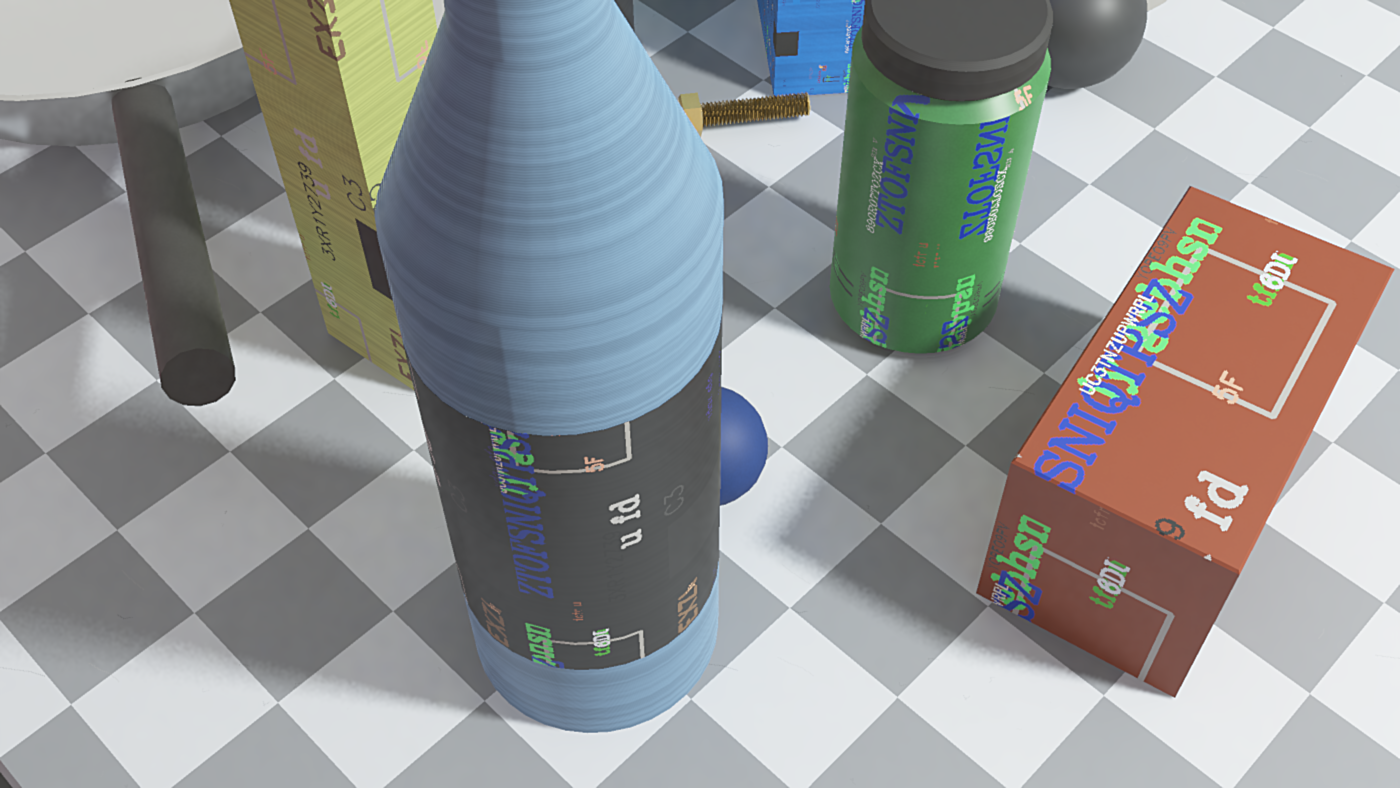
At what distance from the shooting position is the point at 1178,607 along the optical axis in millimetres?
436

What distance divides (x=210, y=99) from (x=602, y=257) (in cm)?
36.0

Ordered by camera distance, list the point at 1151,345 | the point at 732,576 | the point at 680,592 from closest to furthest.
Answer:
the point at 680,592 < the point at 1151,345 < the point at 732,576

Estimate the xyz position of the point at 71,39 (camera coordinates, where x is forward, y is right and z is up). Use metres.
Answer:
(0.652, -0.265, 0.149)

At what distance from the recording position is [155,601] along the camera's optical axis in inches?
19.30

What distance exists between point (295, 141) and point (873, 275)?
0.192 m

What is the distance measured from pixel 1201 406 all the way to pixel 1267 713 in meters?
0.098

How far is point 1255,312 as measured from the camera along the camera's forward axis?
0.466 meters

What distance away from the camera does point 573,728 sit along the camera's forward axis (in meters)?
0.461

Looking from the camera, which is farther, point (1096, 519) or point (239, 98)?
point (239, 98)

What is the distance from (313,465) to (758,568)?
0.507ft

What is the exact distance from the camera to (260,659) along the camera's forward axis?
0.477 m

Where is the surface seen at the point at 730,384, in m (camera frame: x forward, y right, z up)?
(0.543, 0.011, 0.003)

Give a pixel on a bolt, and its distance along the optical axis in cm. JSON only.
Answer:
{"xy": [743, 109], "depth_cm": 61.6}

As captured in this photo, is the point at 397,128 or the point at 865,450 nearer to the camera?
the point at 397,128

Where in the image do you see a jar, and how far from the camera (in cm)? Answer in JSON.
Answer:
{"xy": [935, 165], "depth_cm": 47.3}

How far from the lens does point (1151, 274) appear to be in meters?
0.476

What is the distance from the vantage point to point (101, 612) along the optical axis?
488 millimetres

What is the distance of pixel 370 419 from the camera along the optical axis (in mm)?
534
